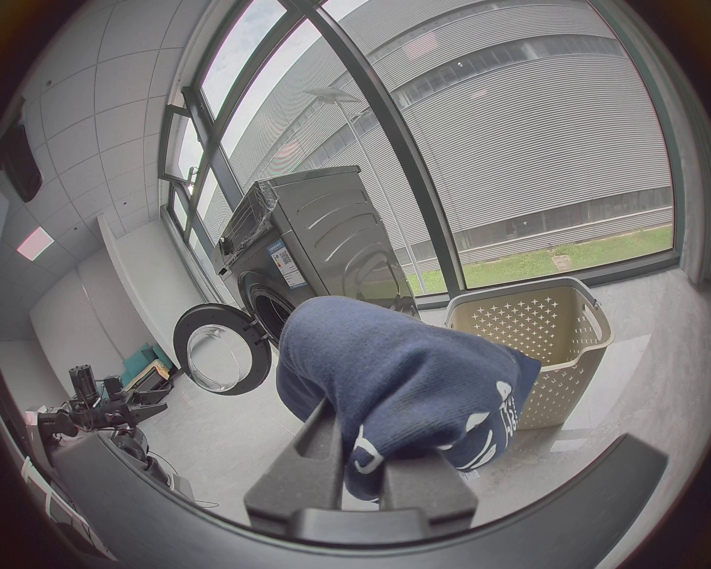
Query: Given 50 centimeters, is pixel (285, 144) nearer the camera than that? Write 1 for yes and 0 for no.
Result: 0
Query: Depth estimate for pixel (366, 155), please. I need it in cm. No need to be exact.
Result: approximately 83 centimeters
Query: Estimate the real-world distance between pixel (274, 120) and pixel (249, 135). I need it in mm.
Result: approximately 343 millimeters
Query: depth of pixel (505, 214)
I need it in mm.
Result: approximately 724 millimeters
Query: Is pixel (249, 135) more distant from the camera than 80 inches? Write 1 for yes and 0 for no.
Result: 0
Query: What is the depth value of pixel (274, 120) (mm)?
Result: approximately 1011 millimeters
